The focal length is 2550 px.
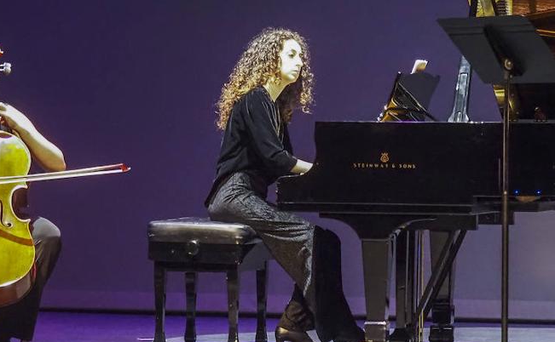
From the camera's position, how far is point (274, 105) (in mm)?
11045

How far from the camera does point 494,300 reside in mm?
13614

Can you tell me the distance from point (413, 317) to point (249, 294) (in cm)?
343

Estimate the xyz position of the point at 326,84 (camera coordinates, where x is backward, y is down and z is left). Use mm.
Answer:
(-13920, -472, -270)

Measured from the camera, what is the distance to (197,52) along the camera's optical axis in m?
14.1

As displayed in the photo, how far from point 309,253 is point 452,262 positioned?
640mm

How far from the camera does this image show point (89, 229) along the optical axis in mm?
14366

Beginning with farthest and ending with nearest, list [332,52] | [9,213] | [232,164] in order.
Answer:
[332,52] → [232,164] → [9,213]

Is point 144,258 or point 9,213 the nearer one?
point 9,213

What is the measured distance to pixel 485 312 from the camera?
45.0 feet

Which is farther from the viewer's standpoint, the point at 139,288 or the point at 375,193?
the point at 139,288

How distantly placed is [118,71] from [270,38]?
3247mm

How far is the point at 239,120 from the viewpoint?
10955 mm

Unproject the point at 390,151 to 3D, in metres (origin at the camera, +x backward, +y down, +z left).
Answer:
(-9.37, -0.07, -0.42)

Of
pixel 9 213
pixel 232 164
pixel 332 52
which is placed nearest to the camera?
pixel 9 213

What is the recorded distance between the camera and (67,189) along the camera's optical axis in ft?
47.1

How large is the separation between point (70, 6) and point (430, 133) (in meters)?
5.42

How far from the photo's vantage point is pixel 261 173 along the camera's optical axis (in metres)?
11.1

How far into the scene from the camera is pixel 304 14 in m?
13.9

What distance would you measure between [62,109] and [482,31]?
689 centimetres

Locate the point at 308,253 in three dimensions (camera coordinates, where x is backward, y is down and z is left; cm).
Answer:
(-1054, 34, -13)

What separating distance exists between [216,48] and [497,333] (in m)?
2.56

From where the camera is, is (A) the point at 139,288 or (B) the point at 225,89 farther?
(A) the point at 139,288
